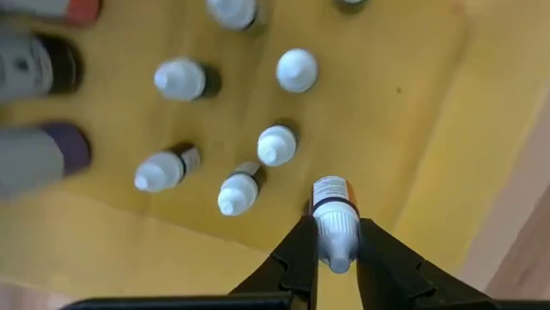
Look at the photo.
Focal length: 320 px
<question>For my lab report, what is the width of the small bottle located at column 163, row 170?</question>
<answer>1.7 cm, roughly.</answer>
